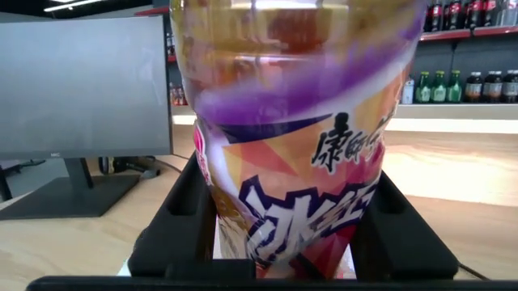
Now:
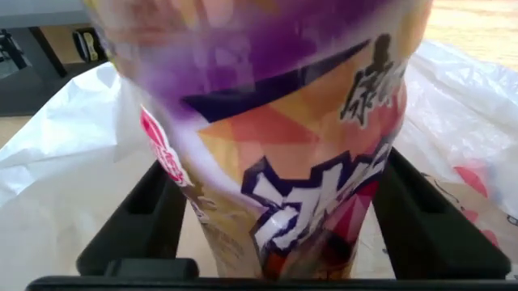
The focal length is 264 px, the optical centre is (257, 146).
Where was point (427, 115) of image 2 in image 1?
hidden
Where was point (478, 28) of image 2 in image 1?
hidden
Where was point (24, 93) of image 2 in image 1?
[61, 199]
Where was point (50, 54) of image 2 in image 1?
[86, 172]
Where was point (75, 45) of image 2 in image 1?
[99, 162]
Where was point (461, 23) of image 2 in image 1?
hidden
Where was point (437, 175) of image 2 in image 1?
hidden
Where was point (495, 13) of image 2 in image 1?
hidden
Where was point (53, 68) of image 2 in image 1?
[86, 181]
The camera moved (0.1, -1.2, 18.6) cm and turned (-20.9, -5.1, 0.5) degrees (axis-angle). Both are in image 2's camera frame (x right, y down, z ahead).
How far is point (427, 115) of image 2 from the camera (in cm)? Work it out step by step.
Match in image 1: hidden, so can't triangulate
Depth by eye ≈ 17.1 cm
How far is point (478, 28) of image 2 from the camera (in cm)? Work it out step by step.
Match in image 1: hidden, so can't triangulate
Depth by eye ≈ 30.0 cm
